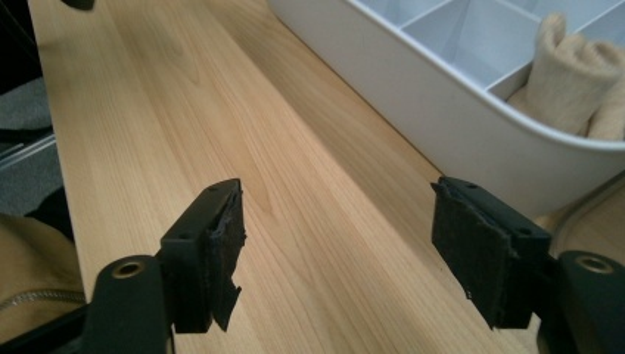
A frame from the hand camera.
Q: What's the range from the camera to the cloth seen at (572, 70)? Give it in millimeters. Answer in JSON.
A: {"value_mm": 123}
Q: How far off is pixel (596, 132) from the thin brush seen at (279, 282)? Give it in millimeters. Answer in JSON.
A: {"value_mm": null}
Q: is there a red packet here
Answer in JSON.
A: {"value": false}
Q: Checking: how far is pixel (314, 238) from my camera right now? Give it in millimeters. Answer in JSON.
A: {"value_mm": 189}
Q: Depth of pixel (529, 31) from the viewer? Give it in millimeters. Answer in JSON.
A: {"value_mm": 173}
